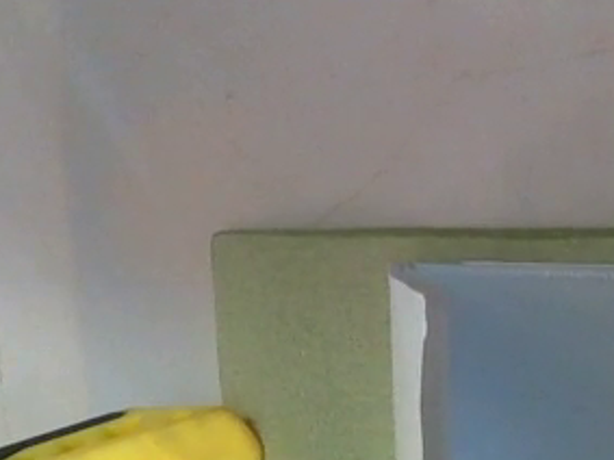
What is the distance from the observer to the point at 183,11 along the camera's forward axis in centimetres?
22.4

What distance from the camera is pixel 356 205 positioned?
0.168m

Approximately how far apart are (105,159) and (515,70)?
169 millimetres

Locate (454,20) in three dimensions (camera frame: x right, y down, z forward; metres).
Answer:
(0.025, -0.035, 0.143)

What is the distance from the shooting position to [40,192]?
0.328 m

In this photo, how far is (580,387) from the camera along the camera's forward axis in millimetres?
116

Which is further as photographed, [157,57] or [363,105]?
[157,57]

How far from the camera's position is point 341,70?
0.170 metres

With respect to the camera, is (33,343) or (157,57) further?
(33,343)

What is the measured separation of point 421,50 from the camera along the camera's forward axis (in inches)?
5.92

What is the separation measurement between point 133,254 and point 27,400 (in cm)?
13.8

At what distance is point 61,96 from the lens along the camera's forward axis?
0.985 ft

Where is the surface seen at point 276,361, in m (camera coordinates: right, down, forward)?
(-0.007, 0.030, 0.195)

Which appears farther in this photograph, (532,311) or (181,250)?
(181,250)

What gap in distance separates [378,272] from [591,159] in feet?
0.173

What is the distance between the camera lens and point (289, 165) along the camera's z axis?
0.187m

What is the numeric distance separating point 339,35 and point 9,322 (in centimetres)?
25.5

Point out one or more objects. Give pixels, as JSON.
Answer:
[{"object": "clear sleeves", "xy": [608, 445]}]
